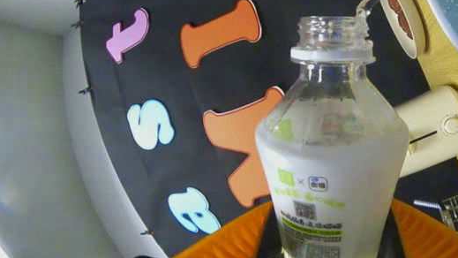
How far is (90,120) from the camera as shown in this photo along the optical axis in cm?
146.8

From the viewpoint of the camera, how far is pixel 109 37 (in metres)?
1.174

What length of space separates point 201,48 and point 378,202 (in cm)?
87.6

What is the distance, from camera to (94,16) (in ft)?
4.058

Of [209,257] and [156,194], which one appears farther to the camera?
[156,194]

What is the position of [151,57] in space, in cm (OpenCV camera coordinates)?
(-29.9, -27.9, 102.7)

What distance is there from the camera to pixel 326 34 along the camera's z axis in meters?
0.087

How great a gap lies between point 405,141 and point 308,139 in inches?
1.37

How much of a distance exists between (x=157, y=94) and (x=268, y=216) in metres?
0.957

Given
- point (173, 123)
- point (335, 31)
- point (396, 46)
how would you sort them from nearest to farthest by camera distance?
point (335, 31)
point (396, 46)
point (173, 123)

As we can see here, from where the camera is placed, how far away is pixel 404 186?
67.2 centimetres

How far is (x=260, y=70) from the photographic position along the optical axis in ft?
2.628

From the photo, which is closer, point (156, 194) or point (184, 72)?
point (184, 72)

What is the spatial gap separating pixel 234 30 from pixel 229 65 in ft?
0.403

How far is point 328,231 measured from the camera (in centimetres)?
10.2

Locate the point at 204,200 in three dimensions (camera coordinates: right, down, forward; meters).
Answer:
(-0.102, 0.288, 1.012)

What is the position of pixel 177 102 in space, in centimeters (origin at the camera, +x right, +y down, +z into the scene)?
(-17.8, -9.4, 98.2)

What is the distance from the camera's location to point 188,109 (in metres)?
0.960

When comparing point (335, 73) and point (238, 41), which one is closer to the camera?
point (335, 73)

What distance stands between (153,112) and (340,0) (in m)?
0.773

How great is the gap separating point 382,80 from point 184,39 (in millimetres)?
646

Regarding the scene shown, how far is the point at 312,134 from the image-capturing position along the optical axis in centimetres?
8.9

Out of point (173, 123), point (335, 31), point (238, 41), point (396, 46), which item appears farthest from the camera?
point (173, 123)
